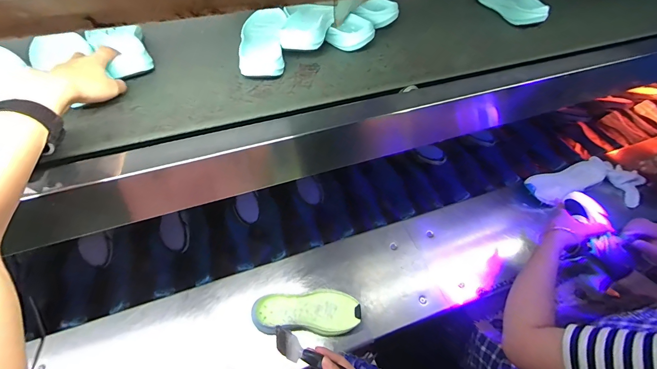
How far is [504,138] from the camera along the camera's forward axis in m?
1.237

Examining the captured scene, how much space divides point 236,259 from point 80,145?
511 millimetres

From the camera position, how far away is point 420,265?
0.763m

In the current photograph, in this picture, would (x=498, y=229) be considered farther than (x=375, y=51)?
Yes

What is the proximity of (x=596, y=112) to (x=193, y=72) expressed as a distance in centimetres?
153.8

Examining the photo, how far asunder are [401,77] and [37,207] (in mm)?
724

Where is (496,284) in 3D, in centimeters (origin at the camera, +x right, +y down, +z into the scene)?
(41.6, 24.6, 76.3)

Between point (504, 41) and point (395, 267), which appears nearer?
point (504, 41)

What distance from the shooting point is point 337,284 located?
2.403 ft

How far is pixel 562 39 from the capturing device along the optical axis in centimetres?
62.8

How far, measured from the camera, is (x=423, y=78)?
1.700ft

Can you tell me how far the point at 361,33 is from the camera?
1.757ft

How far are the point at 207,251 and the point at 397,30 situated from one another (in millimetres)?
702

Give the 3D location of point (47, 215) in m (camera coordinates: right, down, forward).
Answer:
(-0.553, 0.060, 0.607)

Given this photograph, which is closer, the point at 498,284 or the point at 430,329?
the point at 498,284

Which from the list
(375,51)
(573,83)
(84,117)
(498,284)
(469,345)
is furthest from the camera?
(469,345)

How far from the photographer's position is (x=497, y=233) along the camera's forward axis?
976mm

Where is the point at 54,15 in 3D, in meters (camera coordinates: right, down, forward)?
(-0.126, -0.078, 0.142)

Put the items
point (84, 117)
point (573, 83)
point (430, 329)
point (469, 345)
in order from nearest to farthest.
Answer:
point (84, 117) → point (573, 83) → point (469, 345) → point (430, 329)

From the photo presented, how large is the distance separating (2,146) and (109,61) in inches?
8.42

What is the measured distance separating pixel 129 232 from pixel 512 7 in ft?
3.502

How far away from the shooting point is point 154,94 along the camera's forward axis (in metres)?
0.474

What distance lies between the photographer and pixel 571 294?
86.2cm
